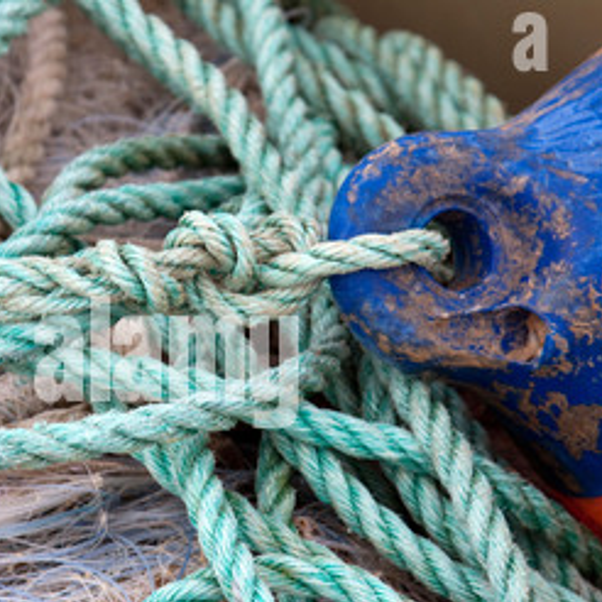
[INFO] depth at the rope knot at 241,245: 0.76 m
[INFO] the rope knot at 241,245 end-to-end length: 0.07 m
